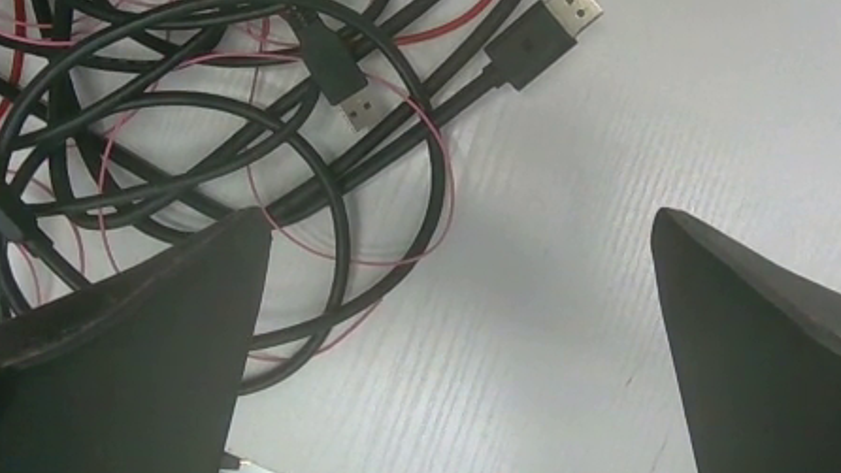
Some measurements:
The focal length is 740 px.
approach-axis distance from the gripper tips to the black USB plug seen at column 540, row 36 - 4 inches
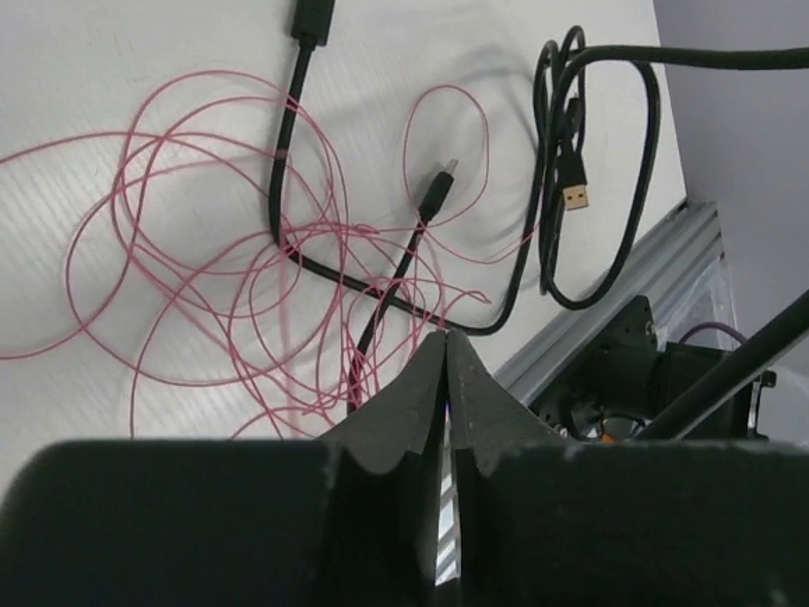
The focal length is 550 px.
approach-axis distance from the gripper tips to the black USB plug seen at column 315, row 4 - 9 inches
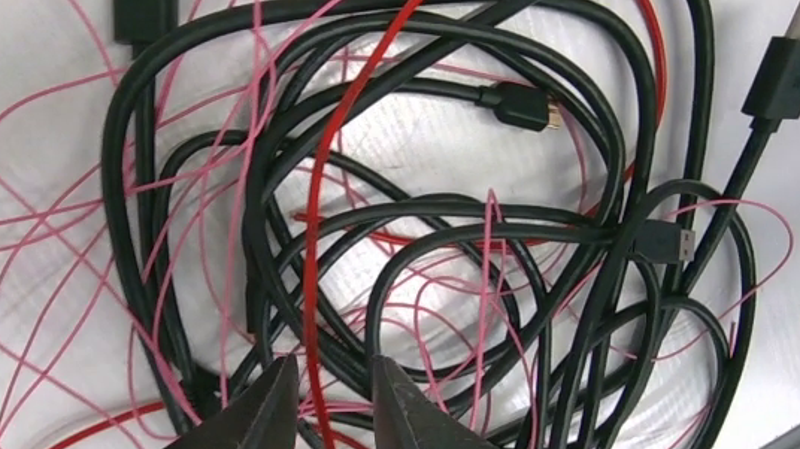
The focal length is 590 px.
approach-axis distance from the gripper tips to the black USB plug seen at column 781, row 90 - 4 inches
